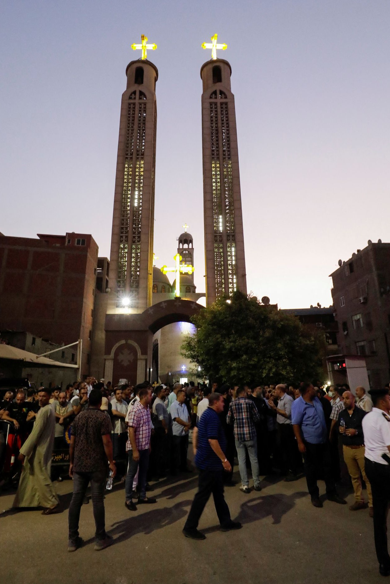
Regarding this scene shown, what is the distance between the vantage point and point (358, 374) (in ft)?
79.6

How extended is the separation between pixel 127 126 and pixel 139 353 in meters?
41.5

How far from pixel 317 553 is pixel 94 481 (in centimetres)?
292

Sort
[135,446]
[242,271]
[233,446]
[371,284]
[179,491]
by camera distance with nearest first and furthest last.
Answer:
[135,446]
[179,491]
[233,446]
[371,284]
[242,271]

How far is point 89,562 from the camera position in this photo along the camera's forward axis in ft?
15.2

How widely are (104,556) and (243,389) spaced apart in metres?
3.79

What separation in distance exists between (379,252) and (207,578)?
40.5 metres

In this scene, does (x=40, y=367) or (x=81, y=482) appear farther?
(x=40, y=367)

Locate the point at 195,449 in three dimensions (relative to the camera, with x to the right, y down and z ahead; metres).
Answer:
(0.00, 2.39, 5.85)

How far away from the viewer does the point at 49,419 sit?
704 cm

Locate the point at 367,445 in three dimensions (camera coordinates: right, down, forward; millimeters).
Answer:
(2008, 1774, 4487)

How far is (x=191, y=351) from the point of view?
2794cm

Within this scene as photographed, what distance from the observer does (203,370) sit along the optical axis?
26941mm

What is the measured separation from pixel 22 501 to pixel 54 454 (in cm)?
196

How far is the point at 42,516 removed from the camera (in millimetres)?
6457

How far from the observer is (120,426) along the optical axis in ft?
30.1

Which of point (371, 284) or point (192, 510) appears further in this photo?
point (371, 284)

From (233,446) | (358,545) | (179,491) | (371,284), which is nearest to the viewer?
(358,545)

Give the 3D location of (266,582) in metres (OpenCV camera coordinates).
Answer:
(0.74, 3.01, 4.12)

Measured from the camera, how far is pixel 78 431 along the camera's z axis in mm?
5314

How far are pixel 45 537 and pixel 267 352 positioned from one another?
1987cm

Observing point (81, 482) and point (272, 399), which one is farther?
point (272, 399)

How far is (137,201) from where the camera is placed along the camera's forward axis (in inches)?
2270
